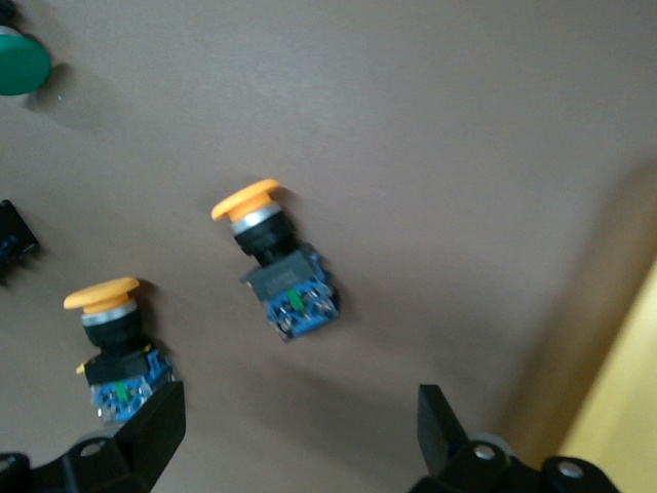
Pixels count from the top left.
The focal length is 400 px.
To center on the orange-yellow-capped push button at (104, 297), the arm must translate left.
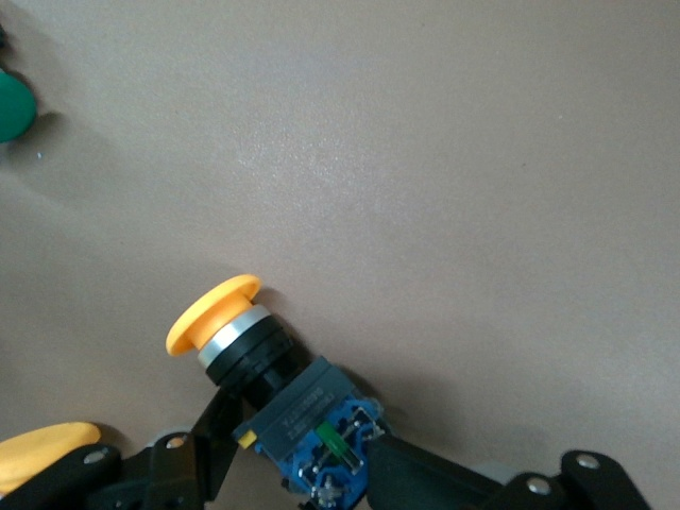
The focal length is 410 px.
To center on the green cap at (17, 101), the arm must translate left.
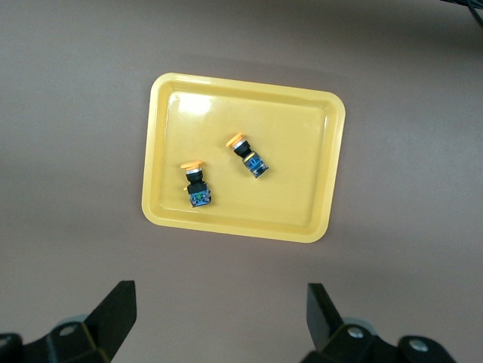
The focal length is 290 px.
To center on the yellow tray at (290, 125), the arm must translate right.
